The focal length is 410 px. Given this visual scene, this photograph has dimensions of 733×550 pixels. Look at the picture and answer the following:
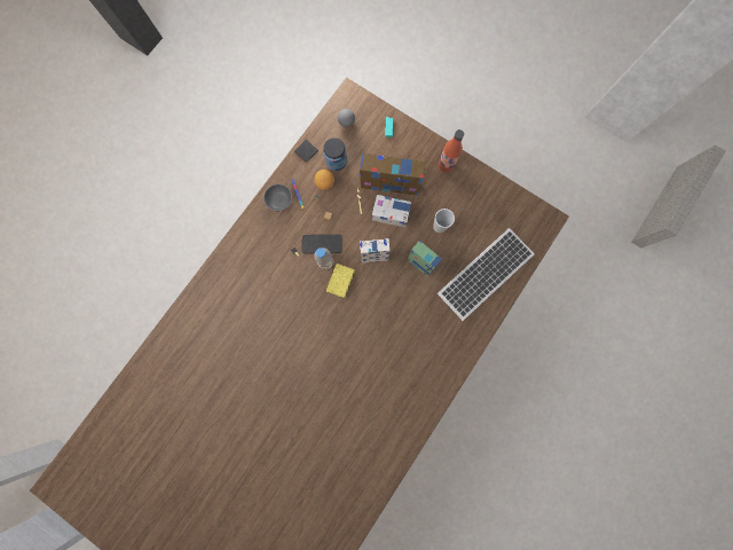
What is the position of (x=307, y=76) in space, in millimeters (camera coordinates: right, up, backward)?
(-331, 1114, -2293)

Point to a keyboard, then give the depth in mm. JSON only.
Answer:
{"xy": [486, 274], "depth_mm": 1457}

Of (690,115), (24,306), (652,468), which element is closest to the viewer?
(652,468)

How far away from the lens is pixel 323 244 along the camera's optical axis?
148.7 centimetres

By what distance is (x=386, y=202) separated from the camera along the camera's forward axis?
145.2 cm

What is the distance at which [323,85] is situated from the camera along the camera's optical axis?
228.3 centimetres

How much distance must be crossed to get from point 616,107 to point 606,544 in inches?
82.59

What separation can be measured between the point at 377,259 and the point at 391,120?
1.796 feet

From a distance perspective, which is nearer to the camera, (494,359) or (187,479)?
(187,479)

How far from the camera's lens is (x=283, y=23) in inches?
92.50

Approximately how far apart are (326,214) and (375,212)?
0.589 feet

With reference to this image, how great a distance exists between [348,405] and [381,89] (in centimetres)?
172.0

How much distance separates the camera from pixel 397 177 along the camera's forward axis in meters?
1.381

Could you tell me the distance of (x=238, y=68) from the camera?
2305 millimetres

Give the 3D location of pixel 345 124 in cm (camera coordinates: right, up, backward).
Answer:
(-7.9, 56.2, -152.4)

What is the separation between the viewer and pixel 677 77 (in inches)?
68.60

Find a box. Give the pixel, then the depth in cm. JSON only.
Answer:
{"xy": [391, 174], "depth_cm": 137.0}

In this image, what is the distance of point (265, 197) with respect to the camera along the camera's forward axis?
1.499 m

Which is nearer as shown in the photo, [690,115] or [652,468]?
[652,468]
